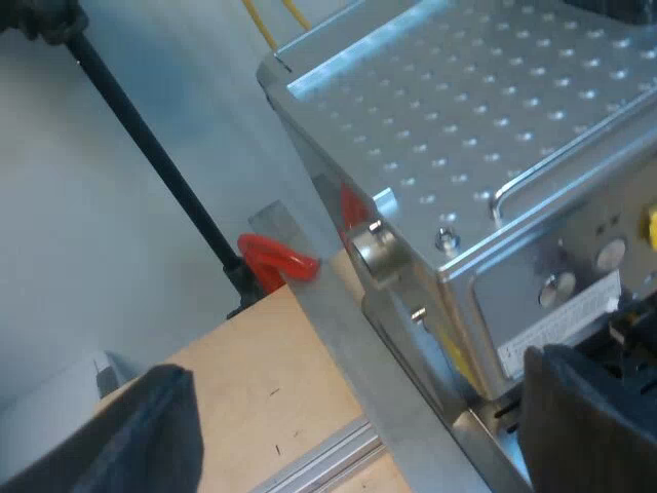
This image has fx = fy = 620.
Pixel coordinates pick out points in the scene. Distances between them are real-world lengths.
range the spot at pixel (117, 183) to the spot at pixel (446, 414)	696 mm.
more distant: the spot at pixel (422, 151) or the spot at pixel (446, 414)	The spot at pixel (446, 414).
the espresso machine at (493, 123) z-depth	284 mm.
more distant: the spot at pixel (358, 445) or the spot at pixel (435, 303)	The spot at pixel (358, 445).
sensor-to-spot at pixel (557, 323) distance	296 mm.
